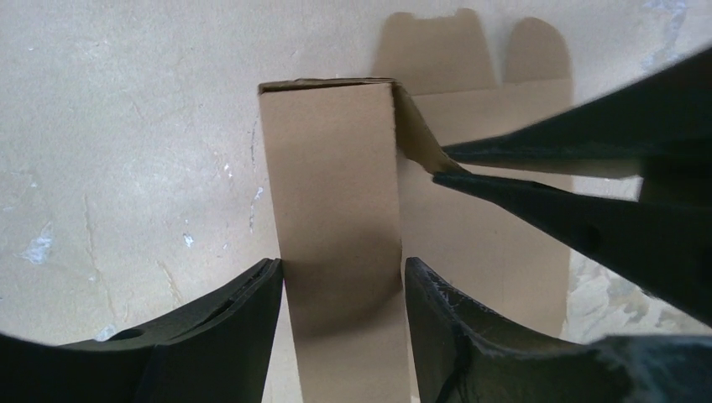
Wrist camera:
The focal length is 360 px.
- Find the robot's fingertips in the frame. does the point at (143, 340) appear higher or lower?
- lower
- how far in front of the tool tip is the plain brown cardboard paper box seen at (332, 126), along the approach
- 0.029 meters
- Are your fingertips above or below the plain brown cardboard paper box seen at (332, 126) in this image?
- below
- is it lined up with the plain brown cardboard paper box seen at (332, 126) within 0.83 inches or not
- no
